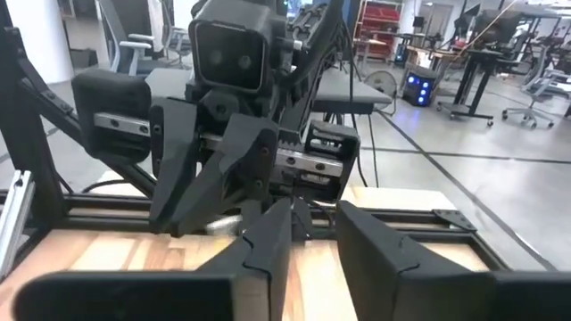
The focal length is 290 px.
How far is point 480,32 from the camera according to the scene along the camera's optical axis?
3855 mm

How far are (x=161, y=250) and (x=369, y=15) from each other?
512.3cm

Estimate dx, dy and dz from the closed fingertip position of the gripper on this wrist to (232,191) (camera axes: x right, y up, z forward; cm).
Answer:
(-4.5, 0.0, 7.5)

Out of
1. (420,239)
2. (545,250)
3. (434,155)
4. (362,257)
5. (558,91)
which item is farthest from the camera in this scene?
(558,91)

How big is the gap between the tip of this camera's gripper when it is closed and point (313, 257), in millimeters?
395

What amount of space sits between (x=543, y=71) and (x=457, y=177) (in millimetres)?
3442

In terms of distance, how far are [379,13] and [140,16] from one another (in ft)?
11.532

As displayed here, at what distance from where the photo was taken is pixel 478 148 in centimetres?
339.1

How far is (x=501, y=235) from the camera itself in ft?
6.544

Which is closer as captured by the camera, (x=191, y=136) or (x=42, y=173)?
(x=191, y=136)

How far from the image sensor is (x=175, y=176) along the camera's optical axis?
15.7 cm

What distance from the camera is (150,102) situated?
6.89 inches

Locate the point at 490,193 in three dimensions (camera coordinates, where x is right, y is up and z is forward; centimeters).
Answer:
(177.8, -26.9, 250.0)

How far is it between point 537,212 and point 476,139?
158.3cm

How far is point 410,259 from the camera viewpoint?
0.205ft

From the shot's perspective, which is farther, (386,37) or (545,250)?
(386,37)

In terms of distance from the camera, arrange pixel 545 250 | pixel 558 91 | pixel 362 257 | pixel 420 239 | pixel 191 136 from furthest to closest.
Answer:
1. pixel 558 91
2. pixel 545 250
3. pixel 420 239
4. pixel 191 136
5. pixel 362 257

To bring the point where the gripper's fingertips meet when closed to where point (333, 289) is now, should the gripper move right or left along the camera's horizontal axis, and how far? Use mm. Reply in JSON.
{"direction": "right", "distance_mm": 59}

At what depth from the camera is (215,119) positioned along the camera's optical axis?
0.194 m

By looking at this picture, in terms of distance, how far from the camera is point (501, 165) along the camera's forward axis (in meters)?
3.028

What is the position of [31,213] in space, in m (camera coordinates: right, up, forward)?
(-0.387, -0.078, 0.437)

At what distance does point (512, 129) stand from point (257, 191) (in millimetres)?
5142

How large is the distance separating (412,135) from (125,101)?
376.5cm

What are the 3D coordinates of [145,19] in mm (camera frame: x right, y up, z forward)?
(-1592, 1626, 3266)

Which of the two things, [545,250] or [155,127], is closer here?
[155,127]

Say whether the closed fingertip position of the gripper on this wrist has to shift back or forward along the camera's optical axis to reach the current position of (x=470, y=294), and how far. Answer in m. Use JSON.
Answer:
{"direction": "back", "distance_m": 0.070}

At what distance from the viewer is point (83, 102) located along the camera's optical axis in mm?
173
